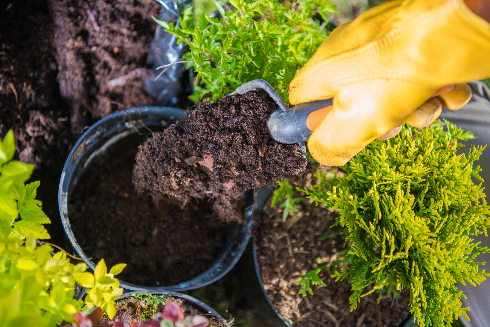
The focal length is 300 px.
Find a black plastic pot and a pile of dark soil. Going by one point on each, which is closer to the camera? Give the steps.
Black plastic pot: pixel (132, 137), depth ≈ 33.0 cm
Pile of dark soil: pixel (218, 155), depth ≈ 25.1 cm
Comparison: 25.1 < 33.0
Answer: pile of dark soil
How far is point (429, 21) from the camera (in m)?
0.152
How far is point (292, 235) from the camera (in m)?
0.355
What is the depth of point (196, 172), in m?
0.269
